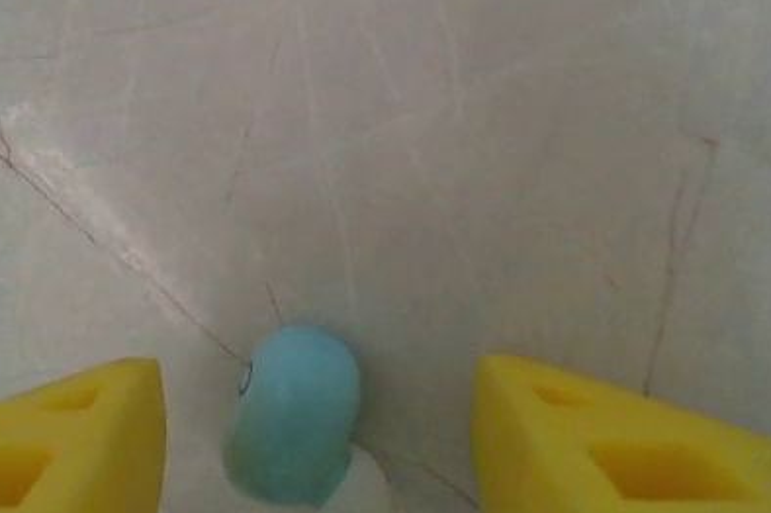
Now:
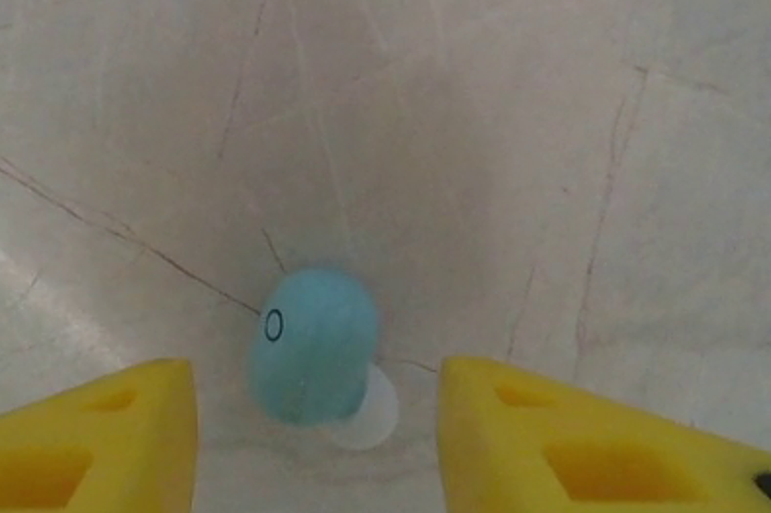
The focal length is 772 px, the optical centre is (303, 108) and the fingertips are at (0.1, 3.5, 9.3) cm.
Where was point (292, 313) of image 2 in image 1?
[265, 366]
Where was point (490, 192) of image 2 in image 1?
[517, 271]
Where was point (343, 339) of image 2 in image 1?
[313, 402]
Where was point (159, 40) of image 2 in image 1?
[180, 76]
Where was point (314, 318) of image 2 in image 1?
[285, 374]
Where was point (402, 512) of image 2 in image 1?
out of view
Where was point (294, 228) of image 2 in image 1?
[297, 283]
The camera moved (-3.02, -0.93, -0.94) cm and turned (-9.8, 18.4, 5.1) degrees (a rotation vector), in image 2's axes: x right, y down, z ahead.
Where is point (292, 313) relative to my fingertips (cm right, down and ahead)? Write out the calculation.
Match in image 1: (265, 366)
Lens distortion: small
With the camera's turn undone = (265, 366) rotated by (9.8, -18.4, -5.1) degrees = (29, 250)
Disparity in x = 29 - 292 = -263 px
Pixels from centre = 29 - 303 = -274 px
Depth = (focal length * move right - pixels from centre * move ahead) / disparity = (772 * (-3.02) - (-274) * (-0.94)) / (-263) = (-2331.44 - 257.56) / (-263) = -2589 / (-263) = 9.8 cm
Right of the camera = (x - centre x) * depth / focal length = (292 - 303) * 9.8 / 772 = -0.1 cm
Down from the camera = (y - centre y) * depth / focal length = (313 - 108) * 9.8 / 772 = 2.6 cm
From the fingertips = (right, down, depth) - fingertips = (-0.1, 2.6, 9.8) - (0.1, 3.5, 9.3) = (-0.2, -0.9, 0.5) cm
Would the fingertips close on that exact spot? maybe
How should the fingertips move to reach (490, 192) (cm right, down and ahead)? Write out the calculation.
Match in image 1: (517, 271)
Lens distortion: small
With the camera's turn undone = (517, 271) rotated by (9.8, -18.4, -5.1) degrees = (269, 125)
Disparity in x = 269 - 490 = -221 px
Pixels from centre = 269 - 303 = -34 px
Depth = (focal length * move right - pixels from centre * move ahead) / disparity = (772 * (-3.02) - (-34) * (-0.94)) / (-221) = (-2331.44 - 31.96) / (-221) = -2363.4 / (-221) = 10.7 cm
Right of the camera = (x - centre x) * depth / focal length = (490 - 303) * 10.7 / 772 = 2.6 cm
Down from the camera = (y - centre y) * depth / focal length = (192 - 108) * 10.7 / 772 = 1.2 cm
From the fingertips = (right, down, depth) - fingertips = (2.6, 1.2, 10.7) - (0.1, 3.5, 9.3) = (2.5, -2.3, 1.4) cm
Would the fingertips close on that exact spot? no
